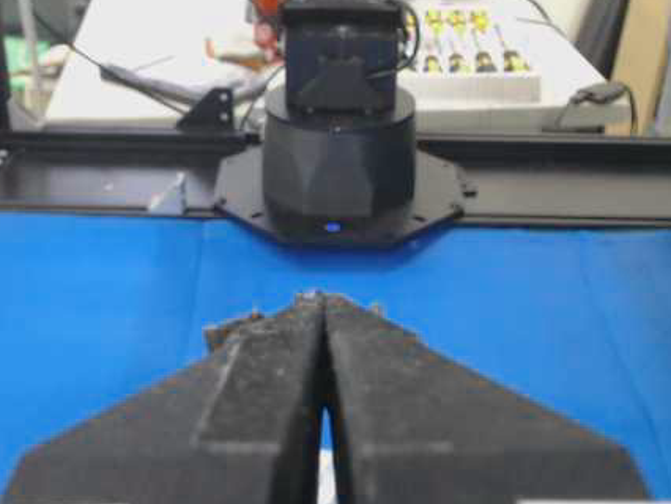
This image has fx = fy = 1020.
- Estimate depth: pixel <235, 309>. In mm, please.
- 620 mm.
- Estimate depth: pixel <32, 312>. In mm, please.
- 602 mm.
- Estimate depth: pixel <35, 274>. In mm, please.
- 643 mm.
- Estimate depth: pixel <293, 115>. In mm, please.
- 708 mm.
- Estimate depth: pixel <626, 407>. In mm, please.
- 552 mm.
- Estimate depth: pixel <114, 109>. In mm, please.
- 923 mm.
